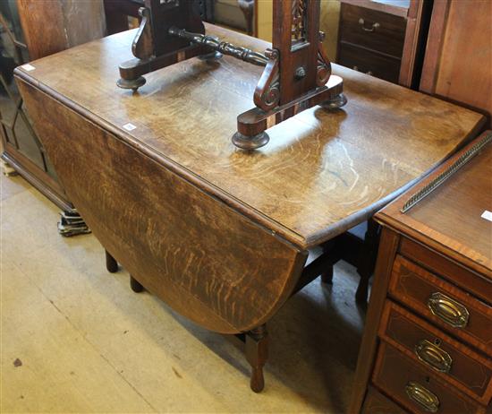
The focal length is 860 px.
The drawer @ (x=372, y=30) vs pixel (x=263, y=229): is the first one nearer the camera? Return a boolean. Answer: false
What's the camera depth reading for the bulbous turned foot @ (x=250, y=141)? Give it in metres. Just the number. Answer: 2.53
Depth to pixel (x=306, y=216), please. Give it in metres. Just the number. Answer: 2.28
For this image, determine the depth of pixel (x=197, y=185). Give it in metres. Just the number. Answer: 2.43
